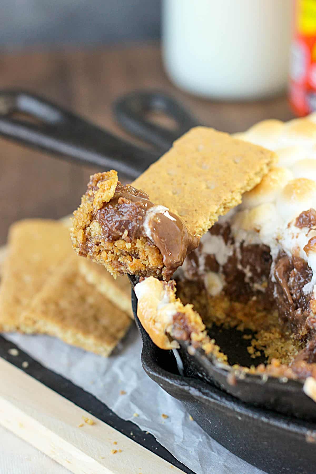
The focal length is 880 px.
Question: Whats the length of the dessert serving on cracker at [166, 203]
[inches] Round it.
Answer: My estimate is 4 in.

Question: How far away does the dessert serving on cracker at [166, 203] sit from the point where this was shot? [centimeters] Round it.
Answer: About 40 cm from the camera.

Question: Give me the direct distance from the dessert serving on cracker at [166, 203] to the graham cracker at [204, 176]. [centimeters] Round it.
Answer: approx 3 cm

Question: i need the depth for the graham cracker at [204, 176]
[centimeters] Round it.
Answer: The depth is 41 cm.

